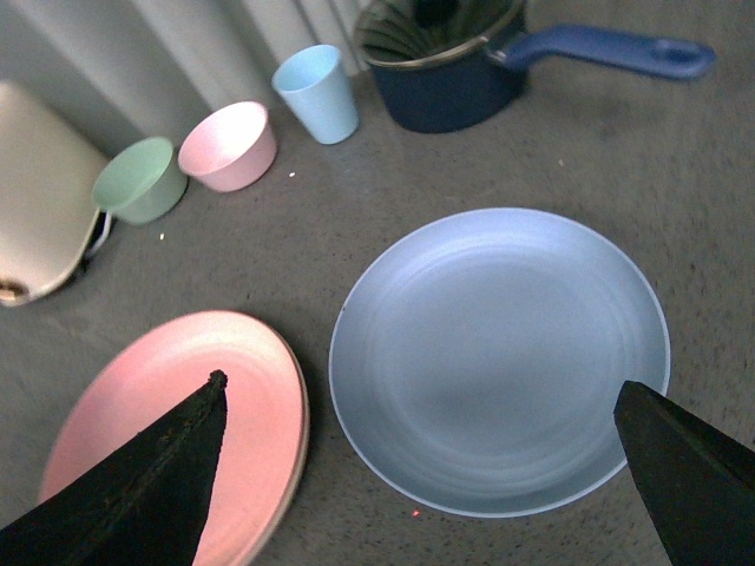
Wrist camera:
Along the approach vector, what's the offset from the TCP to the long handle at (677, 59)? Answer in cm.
26.2

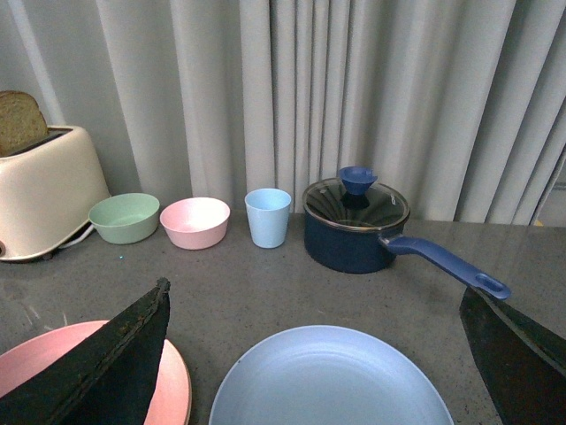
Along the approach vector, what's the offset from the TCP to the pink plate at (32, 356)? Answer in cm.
17.3

